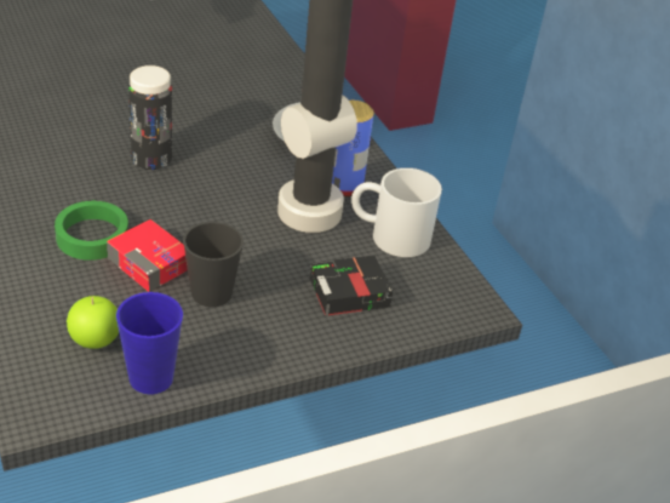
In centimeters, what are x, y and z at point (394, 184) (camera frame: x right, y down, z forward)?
(8.0, -9.0, 143.3)

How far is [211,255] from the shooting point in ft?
4.34

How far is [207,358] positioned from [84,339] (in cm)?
14.8

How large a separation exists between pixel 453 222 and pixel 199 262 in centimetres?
177.9

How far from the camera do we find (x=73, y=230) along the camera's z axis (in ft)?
4.58

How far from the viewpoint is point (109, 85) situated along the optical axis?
5.523 feet

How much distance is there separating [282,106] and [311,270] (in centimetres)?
42.2

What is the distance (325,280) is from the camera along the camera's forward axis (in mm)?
1327

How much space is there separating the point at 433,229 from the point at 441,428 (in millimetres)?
683

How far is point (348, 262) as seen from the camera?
135.8 centimetres

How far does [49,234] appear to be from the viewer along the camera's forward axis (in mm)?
1385

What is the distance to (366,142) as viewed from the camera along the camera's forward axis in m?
1.46

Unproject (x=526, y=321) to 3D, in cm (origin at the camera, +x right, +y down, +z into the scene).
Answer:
(47.8, 17.6, 267.4)

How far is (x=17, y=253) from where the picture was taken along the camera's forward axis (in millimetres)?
1349

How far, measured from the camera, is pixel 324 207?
1430 millimetres

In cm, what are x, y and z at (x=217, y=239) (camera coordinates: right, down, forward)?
(-14.8, -1.5, 131.2)
